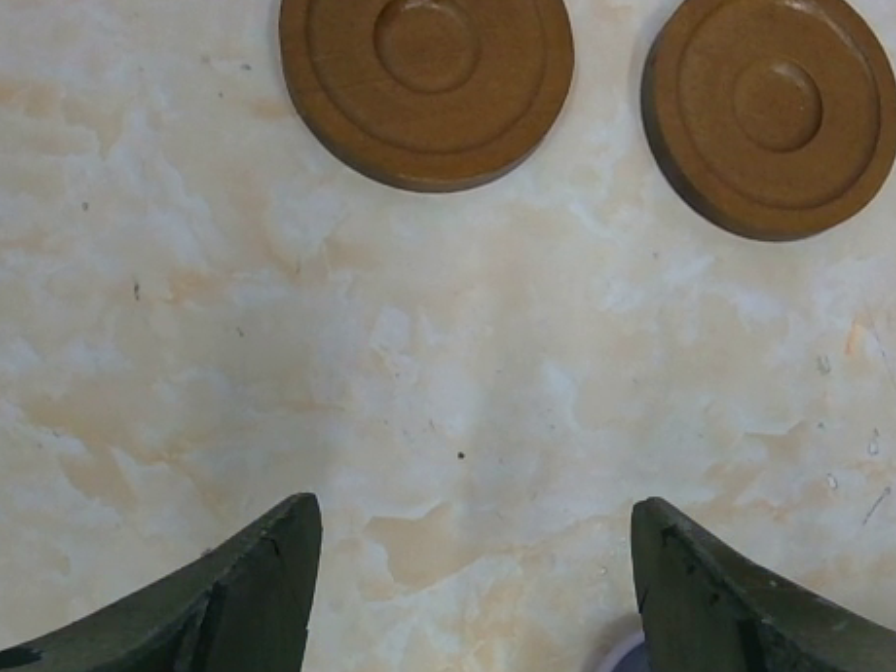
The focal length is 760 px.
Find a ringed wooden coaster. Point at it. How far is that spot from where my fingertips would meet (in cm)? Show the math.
Where the fingertips would meet: at (476, 518), depth: about 14.9 cm
Ringed wooden coaster: at (429, 63), depth: about 28.3 cm
Forward = object depth - fingertip depth = 28.3 - 14.9 = 13.4 cm
Right of the fingertips: about -1.7 cm
Down from the fingertips: about -15.3 cm
Straight-line distance = sqrt(forward^2 + right^2 + down^2) = sqrt(13.4^2 + (-1.7)^2 + (-15.3)^2) = 20.4 cm
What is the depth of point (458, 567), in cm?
27.6
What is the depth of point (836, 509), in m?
0.30
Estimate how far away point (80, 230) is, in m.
0.26
